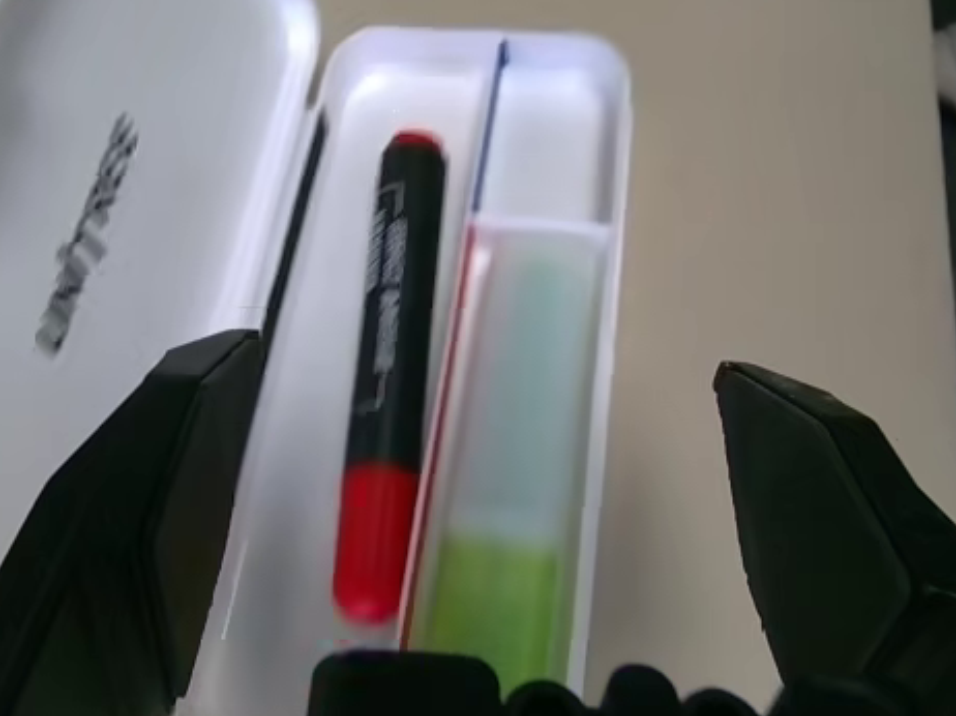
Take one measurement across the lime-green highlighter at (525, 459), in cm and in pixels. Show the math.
Physical size ≈ 3.2 cm
Edges: (448, 449), (585, 468)
Size in the image = √((585 - 448)² + (468 - 449)²) = 138 px
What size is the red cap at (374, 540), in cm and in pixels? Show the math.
Physical size ≈ 3.5 cm
Edges: (367, 622), (382, 464)
Size in the image = √((382 - 367)² + (622 - 464)²) = 159 px
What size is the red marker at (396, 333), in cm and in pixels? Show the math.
Physical size ≈ 12.5 cm
Edges: (365, 622), (419, 132)
Size in the image = √((419 - 365)² + (622 - 132)²) = 493 px
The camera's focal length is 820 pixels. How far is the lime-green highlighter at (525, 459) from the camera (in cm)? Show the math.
Depth = focal length · physical size / size in the image = 820 · 3.2 / 138 = 19.0 cm
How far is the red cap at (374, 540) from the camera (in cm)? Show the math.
Depth = focal length · physical size / size in the image = 820 · 3.5 / 159 = 18.1 cm
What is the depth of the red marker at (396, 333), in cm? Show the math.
Depth = focal length · physical size / size in the image = 820 · 12.5 / 493 = 20.8 cm
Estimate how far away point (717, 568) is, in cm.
17.5
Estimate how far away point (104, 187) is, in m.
0.172
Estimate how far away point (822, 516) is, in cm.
9.3
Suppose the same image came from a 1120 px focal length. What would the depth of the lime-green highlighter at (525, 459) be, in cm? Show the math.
Depth = focal length · physical size / size in the image = 1120 · 3.2 / 138 = 26.0 cm
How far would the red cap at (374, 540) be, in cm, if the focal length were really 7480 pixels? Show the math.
Depth = focal length · physical size / size in the image = 7480 · 3.5 / 159 = 164.7 cm
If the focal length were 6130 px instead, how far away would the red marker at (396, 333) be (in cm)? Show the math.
Depth = focal length · physical size / size in the image = 6130 · 12.5 / 493 = 155.4 cm
